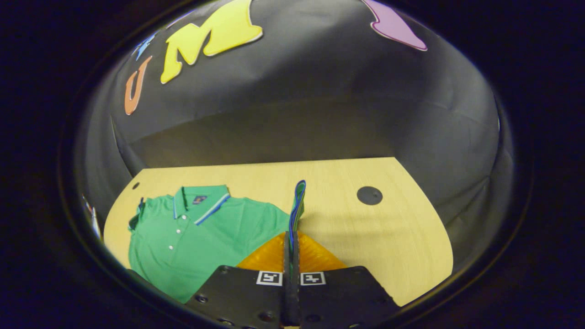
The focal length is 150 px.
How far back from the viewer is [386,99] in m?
0.223

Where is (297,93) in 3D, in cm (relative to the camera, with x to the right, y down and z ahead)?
(0.7, -15.8, 24.3)

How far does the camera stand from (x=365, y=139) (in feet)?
1.039

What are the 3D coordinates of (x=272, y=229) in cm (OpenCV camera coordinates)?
(-3.5, 11.5, 22.2)

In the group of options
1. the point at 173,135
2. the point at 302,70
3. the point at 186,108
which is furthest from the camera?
the point at 173,135

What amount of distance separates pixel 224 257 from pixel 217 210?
11.6cm

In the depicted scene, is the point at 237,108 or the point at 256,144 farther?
the point at 256,144

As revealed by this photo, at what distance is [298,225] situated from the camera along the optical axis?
0.741 ft

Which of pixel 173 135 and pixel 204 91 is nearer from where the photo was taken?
pixel 204 91

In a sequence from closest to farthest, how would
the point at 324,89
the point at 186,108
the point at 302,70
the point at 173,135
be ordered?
the point at 302,70 < the point at 324,89 < the point at 186,108 < the point at 173,135

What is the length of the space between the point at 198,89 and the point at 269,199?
329mm

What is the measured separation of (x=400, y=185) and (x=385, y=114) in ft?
0.599

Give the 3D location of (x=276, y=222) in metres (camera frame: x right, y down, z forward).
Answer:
(-0.030, 0.105, 0.235)

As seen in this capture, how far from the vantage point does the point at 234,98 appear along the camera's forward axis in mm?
251

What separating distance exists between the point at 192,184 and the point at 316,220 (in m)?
0.354

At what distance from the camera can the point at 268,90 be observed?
9.42 inches

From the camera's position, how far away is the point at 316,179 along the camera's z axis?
1.065 feet

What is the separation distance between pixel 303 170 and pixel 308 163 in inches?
1.28

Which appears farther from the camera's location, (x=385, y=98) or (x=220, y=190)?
(x=220, y=190)

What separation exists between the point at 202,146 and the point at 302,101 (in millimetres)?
307

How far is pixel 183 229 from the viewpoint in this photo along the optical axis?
0.670 feet

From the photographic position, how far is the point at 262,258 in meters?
0.084

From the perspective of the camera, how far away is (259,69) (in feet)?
0.678
